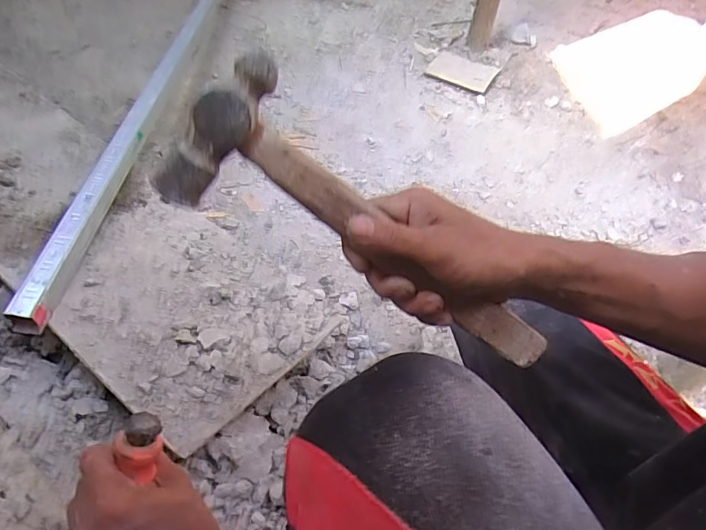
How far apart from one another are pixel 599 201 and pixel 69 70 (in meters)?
1.33

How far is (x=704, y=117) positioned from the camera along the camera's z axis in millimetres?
1245

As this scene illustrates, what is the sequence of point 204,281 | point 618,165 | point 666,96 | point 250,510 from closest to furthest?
point 250,510
point 204,281
point 618,165
point 666,96

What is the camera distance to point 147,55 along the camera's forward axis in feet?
4.26

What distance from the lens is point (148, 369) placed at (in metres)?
0.58

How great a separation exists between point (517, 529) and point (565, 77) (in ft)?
4.62

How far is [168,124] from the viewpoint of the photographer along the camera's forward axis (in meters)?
1.08

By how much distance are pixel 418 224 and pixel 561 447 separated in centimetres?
25.2

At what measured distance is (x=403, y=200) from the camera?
32.6 centimetres

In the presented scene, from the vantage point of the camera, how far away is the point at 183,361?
1.941 ft

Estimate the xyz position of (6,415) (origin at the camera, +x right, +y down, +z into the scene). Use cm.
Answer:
(-39.4, 17.1, 55.0)

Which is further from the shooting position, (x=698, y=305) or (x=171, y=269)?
(x=171, y=269)

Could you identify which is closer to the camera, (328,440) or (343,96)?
(328,440)

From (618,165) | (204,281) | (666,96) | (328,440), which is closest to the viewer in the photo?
(328,440)

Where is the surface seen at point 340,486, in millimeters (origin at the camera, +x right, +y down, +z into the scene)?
(-5, 92, 201)

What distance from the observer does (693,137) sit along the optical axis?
1.20 m

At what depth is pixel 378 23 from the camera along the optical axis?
55.89 inches

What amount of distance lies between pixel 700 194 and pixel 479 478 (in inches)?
46.20

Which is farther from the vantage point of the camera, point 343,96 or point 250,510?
point 343,96

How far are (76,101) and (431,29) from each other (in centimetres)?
97.2

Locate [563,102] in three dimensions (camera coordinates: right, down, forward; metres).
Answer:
(0.543, -0.420, 1.247)

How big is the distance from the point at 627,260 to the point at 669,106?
119.0 centimetres

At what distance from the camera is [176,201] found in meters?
0.30
